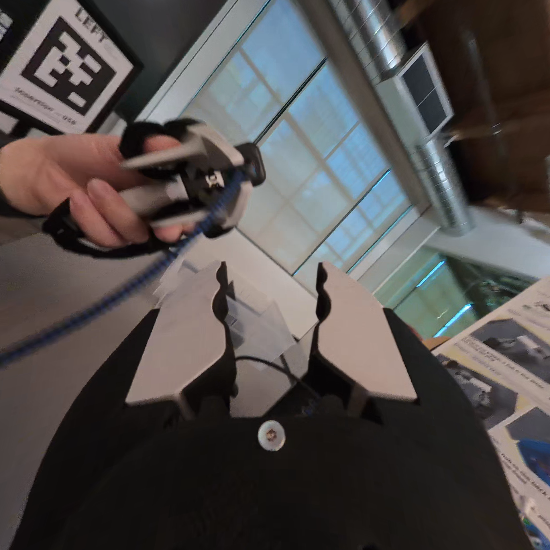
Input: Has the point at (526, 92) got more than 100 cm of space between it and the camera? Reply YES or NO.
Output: YES.
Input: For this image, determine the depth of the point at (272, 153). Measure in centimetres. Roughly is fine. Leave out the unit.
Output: 275
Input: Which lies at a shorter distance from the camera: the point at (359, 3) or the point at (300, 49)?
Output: point at (359, 3)
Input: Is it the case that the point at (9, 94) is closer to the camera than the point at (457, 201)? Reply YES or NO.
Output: YES.
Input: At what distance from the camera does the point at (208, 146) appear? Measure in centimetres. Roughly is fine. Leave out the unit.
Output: 13
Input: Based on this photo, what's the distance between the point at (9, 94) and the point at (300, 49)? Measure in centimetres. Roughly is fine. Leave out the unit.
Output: 289
